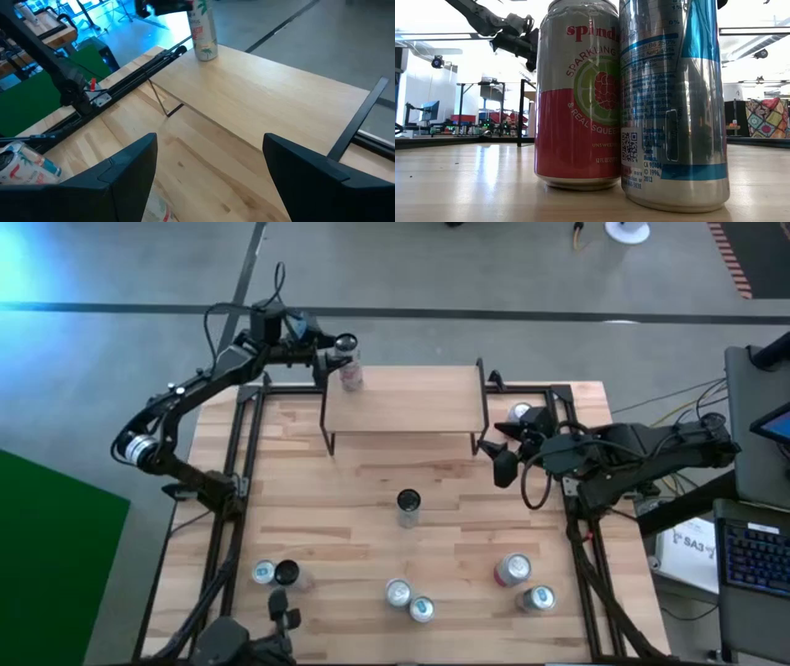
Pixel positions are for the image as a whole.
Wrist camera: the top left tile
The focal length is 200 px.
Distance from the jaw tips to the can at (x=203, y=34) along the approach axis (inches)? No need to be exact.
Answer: 15
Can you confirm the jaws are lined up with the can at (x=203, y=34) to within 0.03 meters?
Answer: No.
